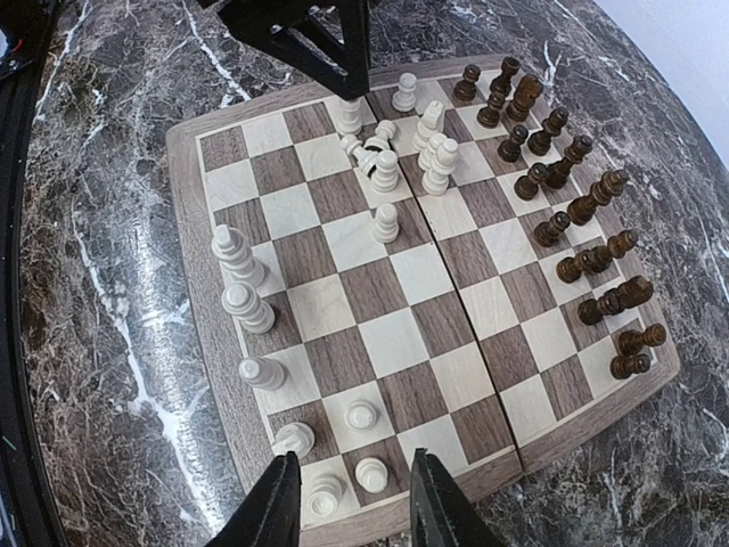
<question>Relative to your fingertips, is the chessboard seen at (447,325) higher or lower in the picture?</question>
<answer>In the picture, the chessboard seen at (447,325) appears higher than the fingertips.</answer>
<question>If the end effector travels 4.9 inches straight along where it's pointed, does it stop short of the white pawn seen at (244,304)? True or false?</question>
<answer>False.</answer>
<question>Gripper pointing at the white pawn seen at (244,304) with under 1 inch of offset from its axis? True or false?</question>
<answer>False.</answer>
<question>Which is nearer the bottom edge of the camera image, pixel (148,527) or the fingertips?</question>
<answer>Pixel (148,527) is closer to the bottom edge than the fingertips.</answer>
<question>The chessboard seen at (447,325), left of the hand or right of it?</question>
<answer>right</answer>
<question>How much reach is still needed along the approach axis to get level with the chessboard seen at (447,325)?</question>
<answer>0.112 meters or so.</answer>
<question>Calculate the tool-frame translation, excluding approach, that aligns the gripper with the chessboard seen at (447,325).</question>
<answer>It's 0.049 meters right and 0.026 meters down in the gripper's frame.</answer>
